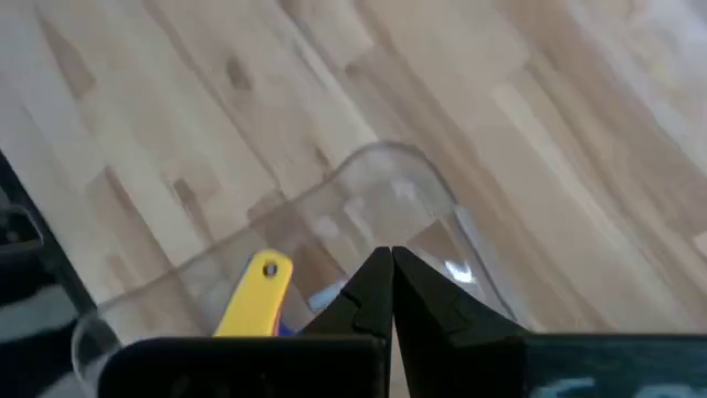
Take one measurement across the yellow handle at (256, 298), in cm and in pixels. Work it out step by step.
Physical size ≈ 3.2 cm
Edge pixels: (236, 289), (278, 309)
Apparent size = √((278 − 236)² + (309 − 289)²) = 47 px
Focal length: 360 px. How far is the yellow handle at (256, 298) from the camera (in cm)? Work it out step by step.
Depth = focal length × physical size / apparent size = 360 × 3.2 / 47 = 24.5 cm
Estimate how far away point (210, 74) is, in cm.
31.8
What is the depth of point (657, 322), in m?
0.254
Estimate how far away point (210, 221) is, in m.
0.320
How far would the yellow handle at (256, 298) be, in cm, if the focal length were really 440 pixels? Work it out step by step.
Depth = focal length × physical size / apparent size = 440 × 3.2 / 47 = 30.0 cm
